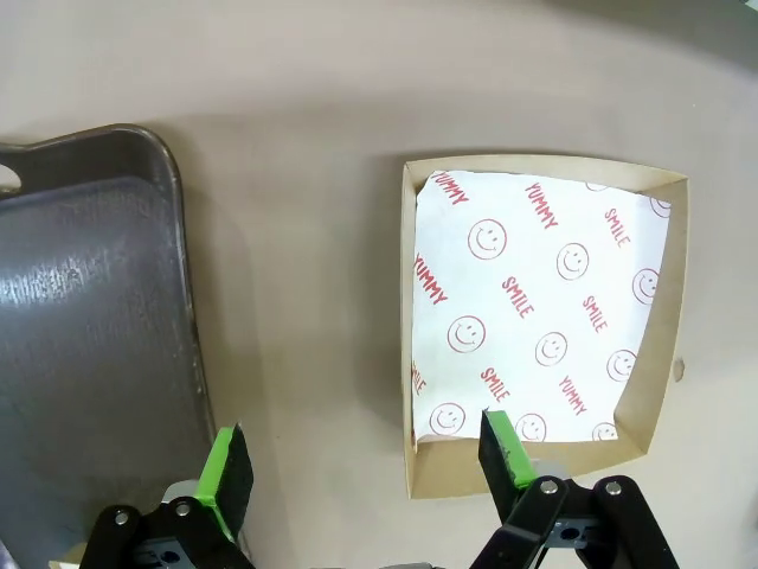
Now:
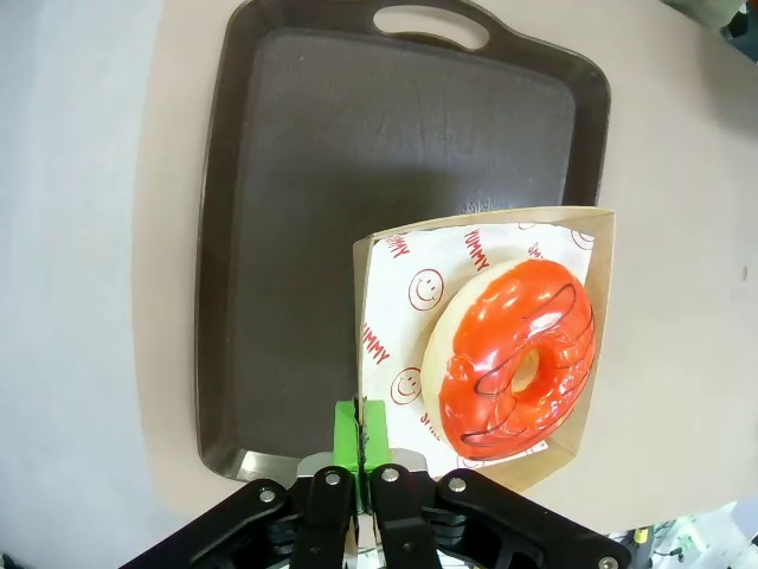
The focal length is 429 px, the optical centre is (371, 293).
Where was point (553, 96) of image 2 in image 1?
[129, 206]
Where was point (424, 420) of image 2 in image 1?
moved
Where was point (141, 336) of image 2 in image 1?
out of view
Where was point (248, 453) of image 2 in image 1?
out of view
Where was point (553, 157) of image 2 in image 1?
[153, 315]
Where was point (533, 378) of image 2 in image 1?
out of view
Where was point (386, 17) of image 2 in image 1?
out of view
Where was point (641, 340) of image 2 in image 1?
[456, 530]
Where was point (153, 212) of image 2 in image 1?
out of view
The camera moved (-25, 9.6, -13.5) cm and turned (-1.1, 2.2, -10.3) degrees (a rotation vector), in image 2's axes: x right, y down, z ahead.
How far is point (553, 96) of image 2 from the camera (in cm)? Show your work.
In image 1: (129, 206)
Lens distortion: too large to triangulate
Estimated depth ≈ 29.7 cm
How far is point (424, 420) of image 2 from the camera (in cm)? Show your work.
In image 1: it moved, so can't triangulate
Estimated depth ≈ 17.5 cm
